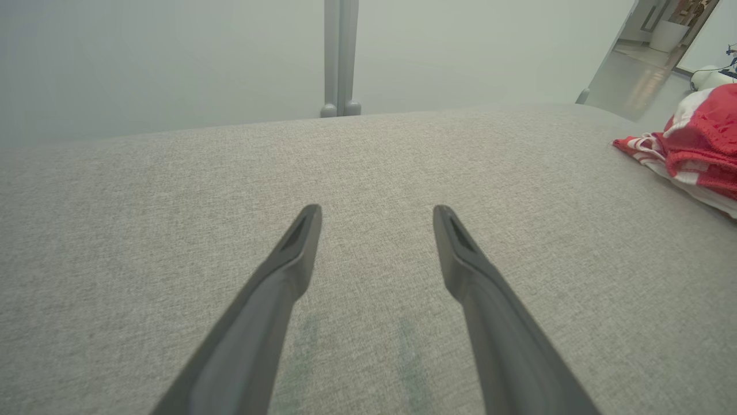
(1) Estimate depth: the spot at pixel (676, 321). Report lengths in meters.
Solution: Roughly 0.160 meters.
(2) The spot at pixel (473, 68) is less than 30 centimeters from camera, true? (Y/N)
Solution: N
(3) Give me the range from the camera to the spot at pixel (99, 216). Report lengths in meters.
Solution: Approximately 0.167 meters.
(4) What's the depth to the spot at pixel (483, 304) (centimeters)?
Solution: Close to 7.3 centimeters.
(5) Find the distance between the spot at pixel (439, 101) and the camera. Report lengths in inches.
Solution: The camera is 29.1 inches from the spot at pixel (439, 101).
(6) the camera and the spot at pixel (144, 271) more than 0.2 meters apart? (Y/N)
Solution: N
